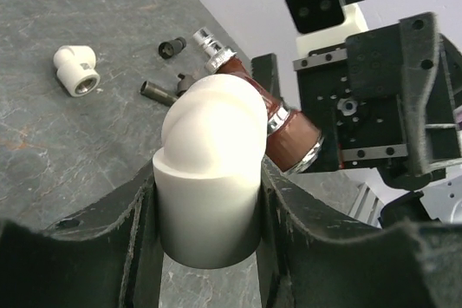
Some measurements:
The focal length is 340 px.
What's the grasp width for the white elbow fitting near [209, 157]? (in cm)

3.3

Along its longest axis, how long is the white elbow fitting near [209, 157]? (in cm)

6.4

